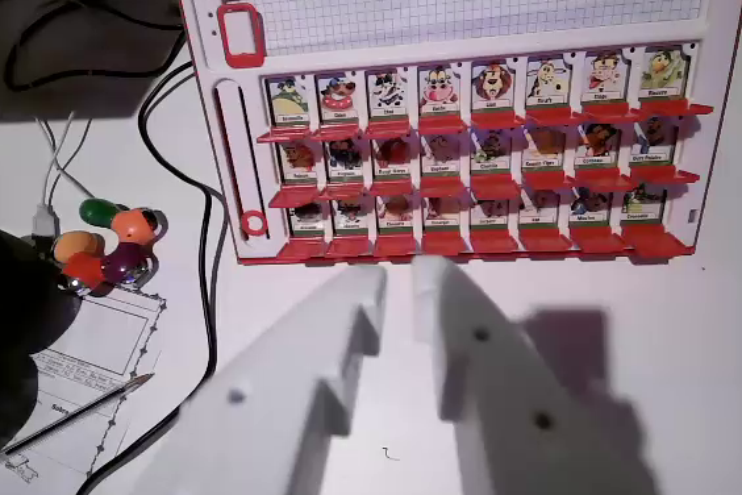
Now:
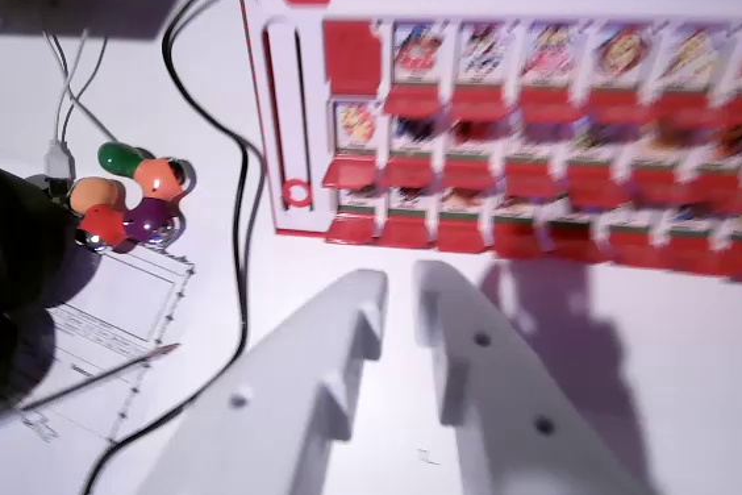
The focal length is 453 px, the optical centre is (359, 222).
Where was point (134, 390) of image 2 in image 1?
[110, 422]
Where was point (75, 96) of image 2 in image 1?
[62, 167]
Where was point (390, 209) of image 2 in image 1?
[336, 230]
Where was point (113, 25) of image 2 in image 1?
[96, 108]
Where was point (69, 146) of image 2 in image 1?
[54, 209]
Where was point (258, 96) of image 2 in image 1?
[214, 142]
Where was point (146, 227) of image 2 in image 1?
[122, 269]
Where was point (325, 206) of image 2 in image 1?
[280, 232]
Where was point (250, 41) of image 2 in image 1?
[203, 98]
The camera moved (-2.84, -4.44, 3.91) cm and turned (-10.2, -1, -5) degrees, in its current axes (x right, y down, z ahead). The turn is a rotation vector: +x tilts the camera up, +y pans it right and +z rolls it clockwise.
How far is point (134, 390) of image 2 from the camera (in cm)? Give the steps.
In image 1: (110, 422)
Lens distortion: small
With the camera's turn undone = (110, 422) rotated by (10.2, 1, 5) degrees = (121, 310)
Shift in y = 310 - 390 = -80 px
Pixels from centre = 310 - 222 = 88 px
Depth = (focal length × move down - pixels from centre × move ahead) / shift = (453 × (-4.44) - 88 × 3.91) / (-80) = (-2011.32 - 344.08) / (-80) = -2355.4 / (-80) = 29.4 cm
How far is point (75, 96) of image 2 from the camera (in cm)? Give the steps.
In image 1: (62, 167)
Lens distortion: small
With the camera's turn undone = (62, 167) rotated by (10.2, 1, 5) degrees = (70, 57)
Shift in y = 57 - 96 = -39 px
Pixels from centre = 57 - 222 = -165 px
Depth = (focal length × move down - pixels from centre × move ahead) / shift = (453 × (-4.44) - (-165) × 3.91) / (-39) = (-2011.32 - (-645.15)) / (-39) = -1366.17 / (-39) = 35.0 cm
